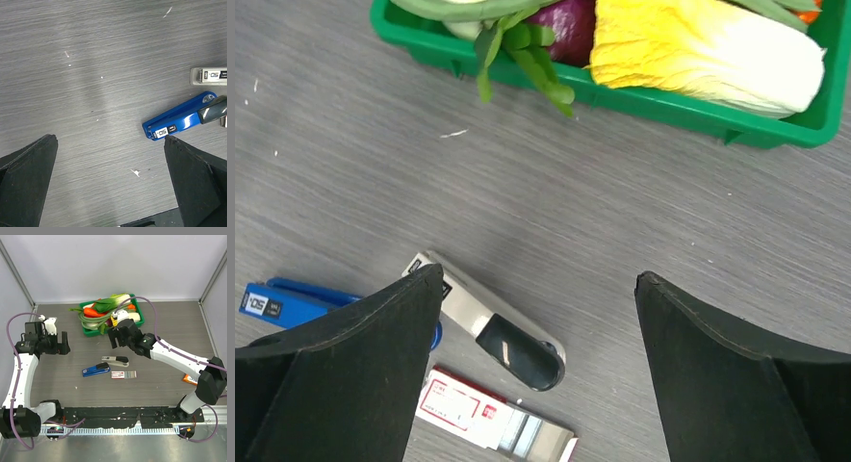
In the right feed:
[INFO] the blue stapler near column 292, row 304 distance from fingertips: 22.6 centimeters
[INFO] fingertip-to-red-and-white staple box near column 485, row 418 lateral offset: 4.5 centimeters to the left
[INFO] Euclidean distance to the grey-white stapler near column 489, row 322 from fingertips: 13.6 centimeters
